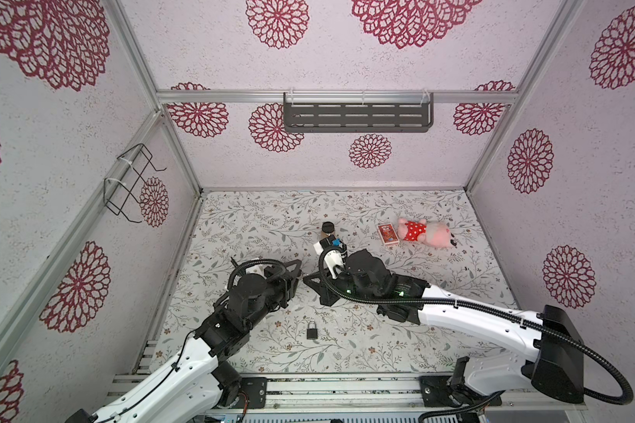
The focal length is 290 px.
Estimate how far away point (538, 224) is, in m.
0.897
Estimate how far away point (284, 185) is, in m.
1.270
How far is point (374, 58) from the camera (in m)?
0.875
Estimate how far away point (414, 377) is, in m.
0.787
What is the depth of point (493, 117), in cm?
103.2
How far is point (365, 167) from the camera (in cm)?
121.6
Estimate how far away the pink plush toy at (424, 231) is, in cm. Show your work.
Physical span ~ 18.7 cm
Edge pixels: (398, 226), (451, 236)
Span in pixels = sqrt((451 - 398)**2 + (236 - 226)**2) = 54 px
Depth = focal length * physical span / span in pixels = 290 * 18.7 / 54 = 100.4 cm
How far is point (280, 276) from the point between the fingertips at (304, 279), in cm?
8.7
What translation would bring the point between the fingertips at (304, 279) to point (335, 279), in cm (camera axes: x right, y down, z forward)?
7.3, -1.6, -7.8
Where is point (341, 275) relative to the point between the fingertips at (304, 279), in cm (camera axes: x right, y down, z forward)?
8.6, -2.4, -7.6
